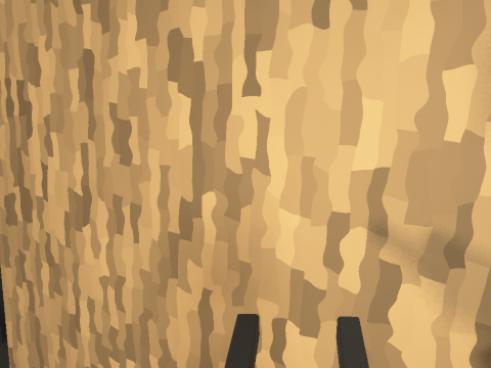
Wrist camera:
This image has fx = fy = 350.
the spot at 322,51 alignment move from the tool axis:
right by 1.5 centimeters, up by 9.2 centimeters
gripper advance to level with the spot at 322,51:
17.9 centimeters
